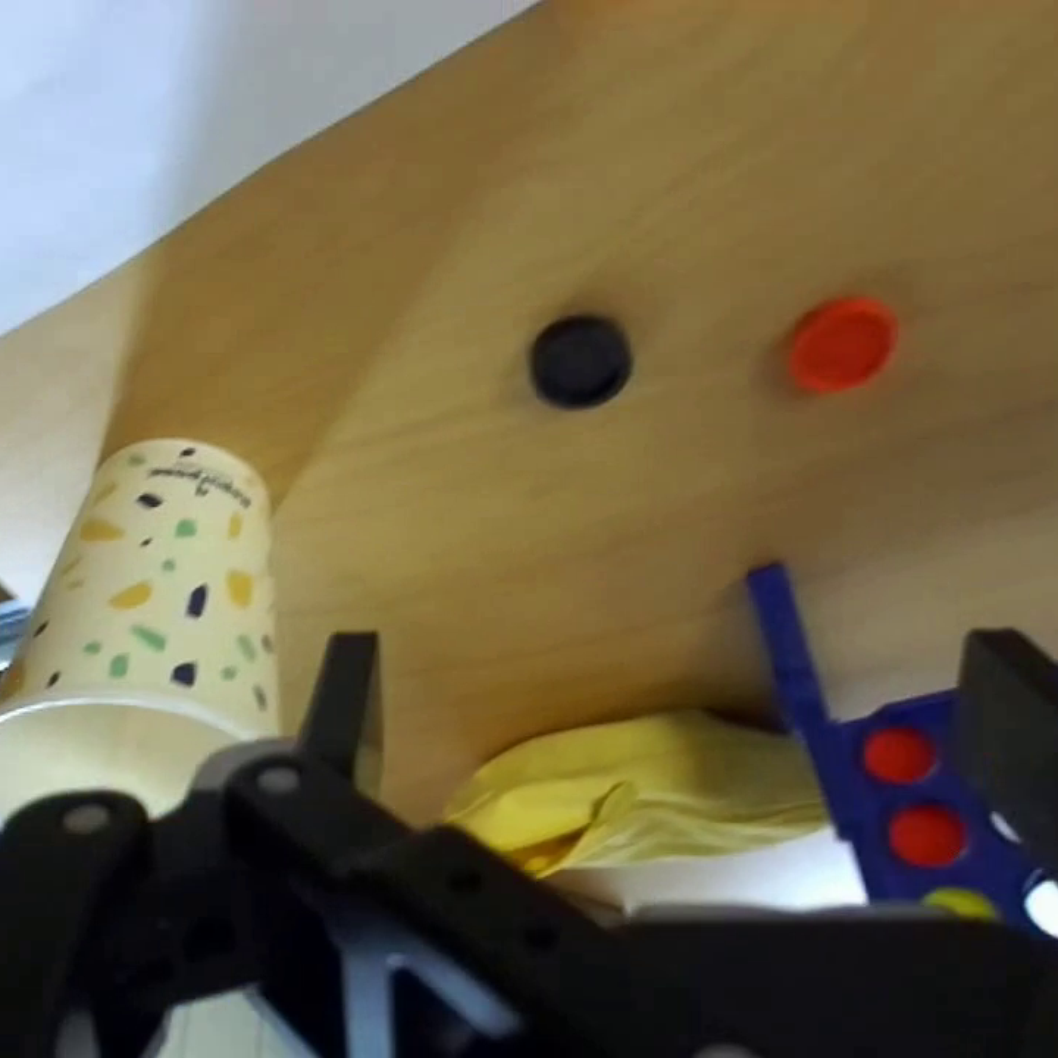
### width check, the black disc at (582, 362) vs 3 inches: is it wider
no

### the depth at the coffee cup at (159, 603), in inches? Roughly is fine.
12 inches

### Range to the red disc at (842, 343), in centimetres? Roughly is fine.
33 centimetres

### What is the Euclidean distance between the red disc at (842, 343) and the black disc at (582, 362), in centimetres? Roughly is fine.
8 centimetres

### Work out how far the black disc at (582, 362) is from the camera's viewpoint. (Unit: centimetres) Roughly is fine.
32 centimetres

